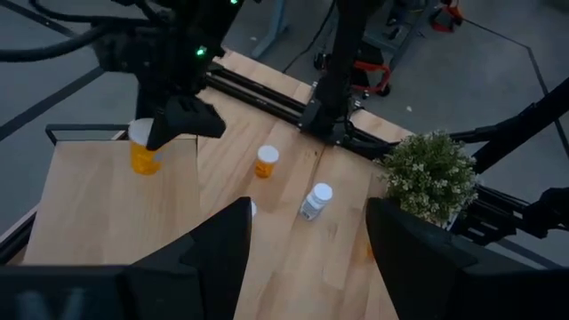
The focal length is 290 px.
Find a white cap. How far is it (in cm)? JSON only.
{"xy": [140, 125], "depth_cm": 35.2}
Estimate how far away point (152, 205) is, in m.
0.397
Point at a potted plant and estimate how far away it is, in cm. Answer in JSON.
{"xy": [431, 177], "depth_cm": 53.9}
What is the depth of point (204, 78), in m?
0.315
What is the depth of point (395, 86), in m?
2.528
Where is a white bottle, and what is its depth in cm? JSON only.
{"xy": [318, 196], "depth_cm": 55.3}
